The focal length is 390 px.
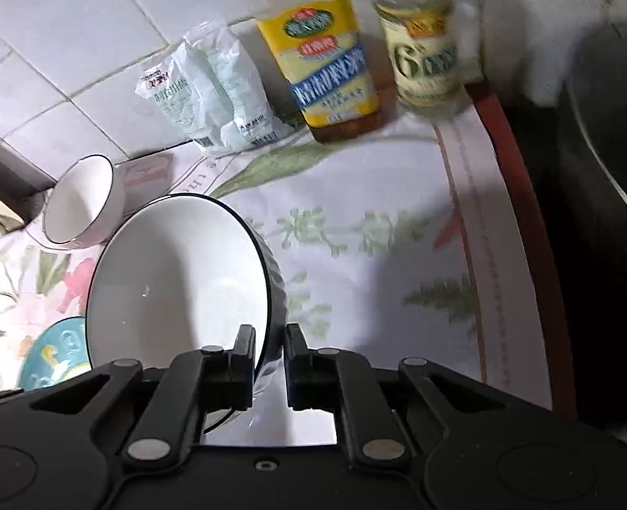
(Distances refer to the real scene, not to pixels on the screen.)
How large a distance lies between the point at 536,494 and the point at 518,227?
30.9 centimetres

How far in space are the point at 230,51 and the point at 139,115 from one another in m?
0.167

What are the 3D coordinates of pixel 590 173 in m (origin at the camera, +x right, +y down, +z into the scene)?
(0.197, -0.054, 0.225)

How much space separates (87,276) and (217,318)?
1.076ft

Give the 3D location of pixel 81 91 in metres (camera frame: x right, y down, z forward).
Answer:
(-0.260, -0.188, 0.370)

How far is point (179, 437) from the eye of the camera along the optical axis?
0.059 m

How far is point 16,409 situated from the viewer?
0.183ft

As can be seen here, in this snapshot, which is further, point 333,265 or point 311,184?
point 311,184

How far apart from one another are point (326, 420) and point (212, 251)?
0.601 feet

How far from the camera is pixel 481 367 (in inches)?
11.07

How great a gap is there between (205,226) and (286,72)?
0.193 metres

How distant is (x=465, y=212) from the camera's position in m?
0.331

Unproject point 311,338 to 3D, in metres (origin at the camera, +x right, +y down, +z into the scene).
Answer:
(-0.001, 0.070, 0.327)

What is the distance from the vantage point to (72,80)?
13.86 inches

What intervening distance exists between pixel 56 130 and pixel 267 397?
417 mm

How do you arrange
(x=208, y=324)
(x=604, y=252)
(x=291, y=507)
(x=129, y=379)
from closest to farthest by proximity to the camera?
1. (x=291, y=507)
2. (x=129, y=379)
3. (x=208, y=324)
4. (x=604, y=252)

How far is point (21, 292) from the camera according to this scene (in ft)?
1.511

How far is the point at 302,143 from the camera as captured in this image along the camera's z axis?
0.409 meters

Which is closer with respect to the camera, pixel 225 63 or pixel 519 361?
pixel 519 361

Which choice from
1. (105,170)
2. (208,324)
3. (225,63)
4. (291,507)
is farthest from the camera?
(105,170)

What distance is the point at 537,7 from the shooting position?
29.1 centimetres

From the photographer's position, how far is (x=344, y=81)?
0.322 m

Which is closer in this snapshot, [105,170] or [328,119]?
[328,119]
